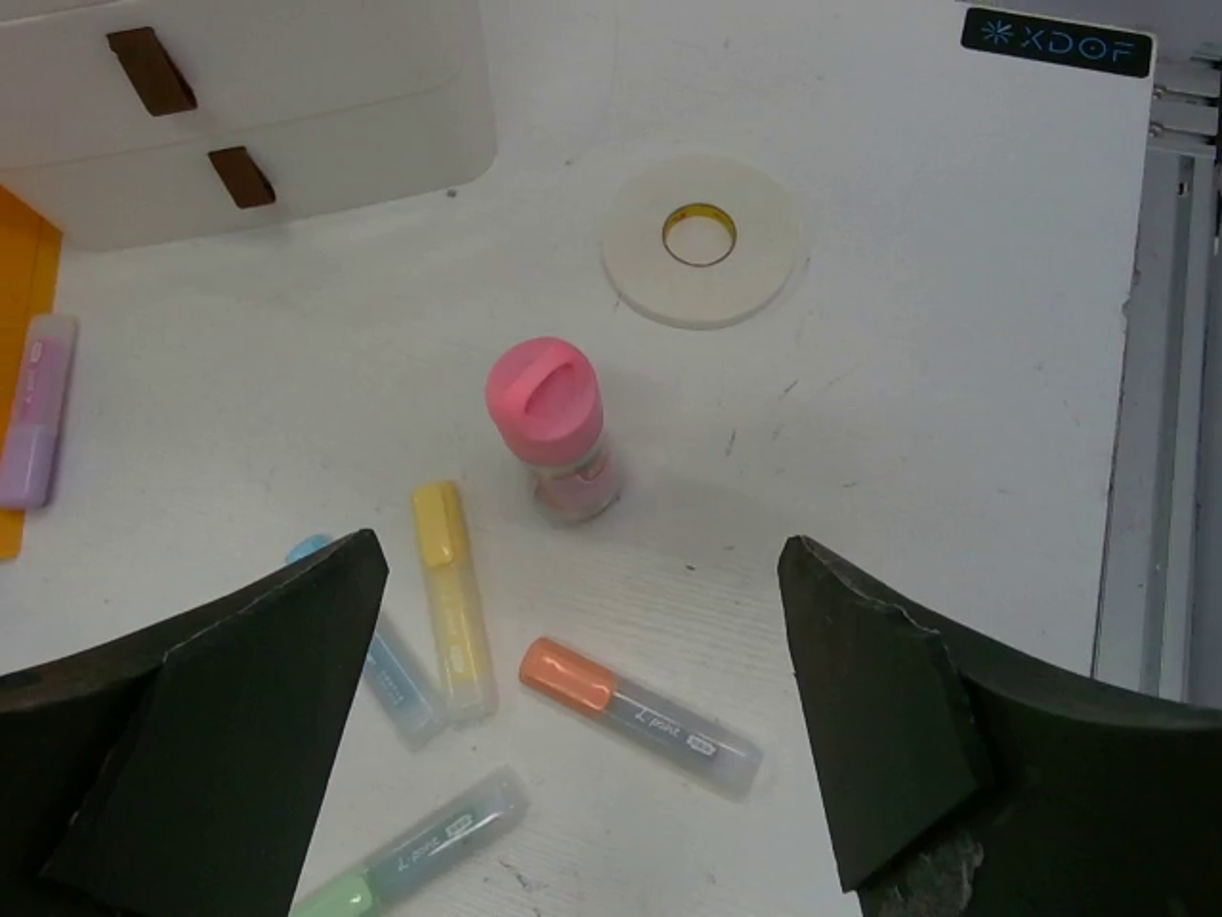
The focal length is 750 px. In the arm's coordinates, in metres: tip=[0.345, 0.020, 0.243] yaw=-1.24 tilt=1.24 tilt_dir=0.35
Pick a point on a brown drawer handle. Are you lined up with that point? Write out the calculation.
Brown drawer handle: at (159, 85)
Spot straight below the gripper: (630, 666)
Error right in the image ≈ -0.210 m
Error up in the image ≈ 0.247 m
Image right, in the arm's axes = (cos(yaw), sin(yaw)) = (cos(-1.24), sin(-1.24)) = (0.325, -0.946)
Image up, in the arm's axes = (-sin(yaw), cos(yaw)) = (0.946, 0.325)
Move = error right × image right + error up × image up = -0.210 × (0.325, -0.946) + 0.247 × (0.946, 0.325) = (0.165, 0.279) m
Goal = tip + move = (0.345, 0.020) + (0.165, 0.279) = (0.510, 0.299) m
Length of the move = √(0.165² + 0.279²) = 0.324 m
Lined up (within 0.02 m)? 0.324 ≥ 0.02, so no
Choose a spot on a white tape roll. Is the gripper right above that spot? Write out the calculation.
White tape roll: at (690, 295)
Spot straight below the gripper: (630, 666)
Error right in the image ≈ 0.034 m
Error up in the image ≈ 0.197 m
Image right, in the arm's axes = (cos(yaw), sin(yaw)) = (cos(-1.24), sin(-1.24)) = (0.325, -0.946)
Image up, in the arm's axes = (-sin(yaw), cos(yaw)) = (0.946, 0.325)
Move = error right × image right + error up × image up = 0.034 × (0.325, -0.946) + 0.197 × (0.946, 0.325) = (0.197, 0.032) m
Goal = tip + move = (0.345, 0.020) + (0.197, 0.032) = (0.542, 0.052) m
Length of the move = √(0.197² + 0.032²) = 0.200 m
Lined up (within 0.02 m)? 0.200 ≥ 0.02, so no
